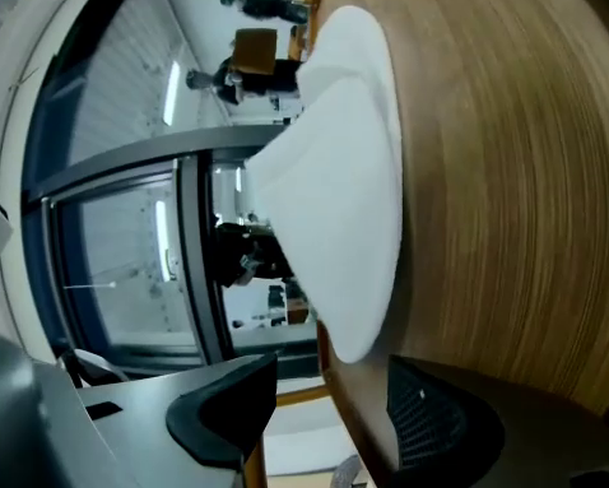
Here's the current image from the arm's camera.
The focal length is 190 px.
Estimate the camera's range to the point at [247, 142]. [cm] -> The point at [247, 142] sits about 59.4 cm away.
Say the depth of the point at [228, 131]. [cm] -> Somewhere near 58.0 cm.
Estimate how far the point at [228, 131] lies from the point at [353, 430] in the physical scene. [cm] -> Around 77.9 cm, point to point.
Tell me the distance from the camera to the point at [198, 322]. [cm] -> Around 65.1 cm.
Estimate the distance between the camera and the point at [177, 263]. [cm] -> I'd say 63.4 cm.
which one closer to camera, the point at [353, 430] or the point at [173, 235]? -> Pretty sure it's the point at [353, 430].
